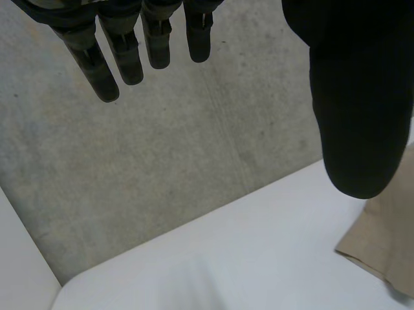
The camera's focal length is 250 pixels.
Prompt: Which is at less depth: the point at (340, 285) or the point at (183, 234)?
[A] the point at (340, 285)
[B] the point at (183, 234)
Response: [A] the point at (340, 285)

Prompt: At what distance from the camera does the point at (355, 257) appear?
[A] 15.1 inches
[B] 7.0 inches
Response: [A] 15.1 inches

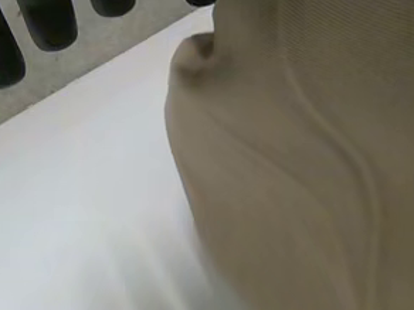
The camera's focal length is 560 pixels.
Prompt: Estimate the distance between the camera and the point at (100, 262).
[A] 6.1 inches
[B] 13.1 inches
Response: [B] 13.1 inches

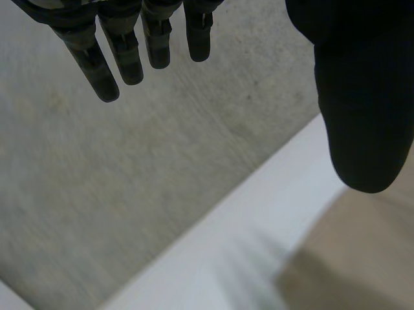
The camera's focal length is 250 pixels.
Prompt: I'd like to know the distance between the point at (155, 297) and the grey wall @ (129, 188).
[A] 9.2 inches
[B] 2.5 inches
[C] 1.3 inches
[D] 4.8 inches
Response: [A] 9.2 inches

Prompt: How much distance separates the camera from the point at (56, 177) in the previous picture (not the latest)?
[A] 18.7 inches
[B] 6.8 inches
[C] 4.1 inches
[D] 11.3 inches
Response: [A] 18.7 inches

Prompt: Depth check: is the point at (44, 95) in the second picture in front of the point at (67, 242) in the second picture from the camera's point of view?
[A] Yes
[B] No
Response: [B] No

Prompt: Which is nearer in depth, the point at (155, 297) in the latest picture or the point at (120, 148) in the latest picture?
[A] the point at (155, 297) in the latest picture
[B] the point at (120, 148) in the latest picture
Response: [A] the point at (155, 297) in the latest picture

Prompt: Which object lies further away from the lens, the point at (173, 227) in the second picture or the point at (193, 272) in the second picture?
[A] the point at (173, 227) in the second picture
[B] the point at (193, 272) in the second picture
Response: [A] the point at (173, 227) in the second picture

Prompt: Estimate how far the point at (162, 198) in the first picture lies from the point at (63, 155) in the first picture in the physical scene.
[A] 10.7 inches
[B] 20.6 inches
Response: [A] 10.7 inches

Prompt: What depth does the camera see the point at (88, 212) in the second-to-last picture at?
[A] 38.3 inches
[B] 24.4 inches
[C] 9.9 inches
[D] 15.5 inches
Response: [D] 15.5 inches

